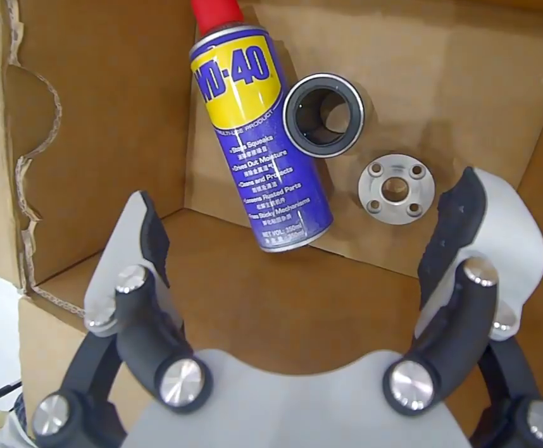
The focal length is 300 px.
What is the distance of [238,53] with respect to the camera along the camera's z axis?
18.0cm

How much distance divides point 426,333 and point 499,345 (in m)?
0.026

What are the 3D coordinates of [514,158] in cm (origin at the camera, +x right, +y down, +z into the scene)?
(17.8, -4.5, 19.4)

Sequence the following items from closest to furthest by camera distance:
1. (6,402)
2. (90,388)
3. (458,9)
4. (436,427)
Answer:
(436,427)
(90,388)
(458,9)
(6,402)

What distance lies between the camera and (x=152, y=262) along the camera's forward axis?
0.097m

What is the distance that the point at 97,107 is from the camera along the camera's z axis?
7.90 inches

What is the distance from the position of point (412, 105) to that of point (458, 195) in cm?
15.2

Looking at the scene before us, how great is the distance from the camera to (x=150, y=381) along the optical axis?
0.227 ft

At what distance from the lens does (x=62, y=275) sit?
0.721 feet

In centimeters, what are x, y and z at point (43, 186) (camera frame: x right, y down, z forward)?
(-13.6, -2.3, 19.1)

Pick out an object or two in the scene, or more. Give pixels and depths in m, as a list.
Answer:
- spray can [260,149]: 0.200 m
- cardboard box [106,61]: 0.193 m

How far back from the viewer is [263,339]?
193 millimetres

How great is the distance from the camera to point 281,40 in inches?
9.06

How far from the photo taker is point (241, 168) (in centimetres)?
21.0

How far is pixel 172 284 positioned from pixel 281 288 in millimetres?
77

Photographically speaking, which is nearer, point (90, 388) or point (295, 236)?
point (90, 388)

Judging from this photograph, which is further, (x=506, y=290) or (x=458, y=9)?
(x=458, y=9)

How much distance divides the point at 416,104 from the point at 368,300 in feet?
0.509
